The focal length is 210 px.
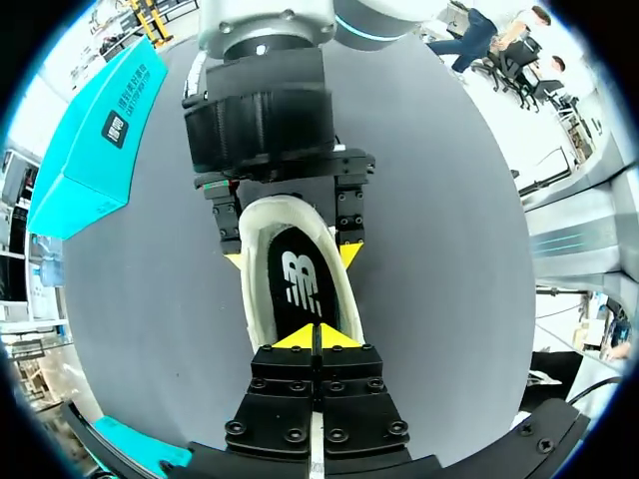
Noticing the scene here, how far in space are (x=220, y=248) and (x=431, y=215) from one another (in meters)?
0.256

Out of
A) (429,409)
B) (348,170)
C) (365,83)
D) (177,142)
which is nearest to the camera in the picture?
(348,170)

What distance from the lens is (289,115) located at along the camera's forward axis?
0.067m

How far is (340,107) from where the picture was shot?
25.4 cm

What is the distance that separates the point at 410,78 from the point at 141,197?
1.641 feet

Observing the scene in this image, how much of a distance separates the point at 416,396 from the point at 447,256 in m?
0.190

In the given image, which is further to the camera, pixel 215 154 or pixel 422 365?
pixel 422 365

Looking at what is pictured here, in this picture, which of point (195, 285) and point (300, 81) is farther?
point (195, 285)

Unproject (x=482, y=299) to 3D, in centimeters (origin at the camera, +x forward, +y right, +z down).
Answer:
(22.2, 23.1, 7.8)

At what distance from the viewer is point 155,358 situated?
19.5 cm

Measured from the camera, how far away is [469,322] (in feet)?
0.714

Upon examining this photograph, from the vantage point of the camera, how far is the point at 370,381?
64mm

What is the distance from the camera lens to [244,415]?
48 millimetres

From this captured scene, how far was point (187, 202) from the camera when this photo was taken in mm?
227

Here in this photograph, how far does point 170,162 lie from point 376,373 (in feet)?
1.101

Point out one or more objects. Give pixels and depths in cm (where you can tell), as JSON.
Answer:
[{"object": "black insole", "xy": [298, 279], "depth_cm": 18.1}, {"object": "teal box", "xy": [96, 139]}]

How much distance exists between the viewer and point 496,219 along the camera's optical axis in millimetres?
240

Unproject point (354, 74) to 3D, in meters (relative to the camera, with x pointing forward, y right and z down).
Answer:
(0.267, 0.063, -0.288)
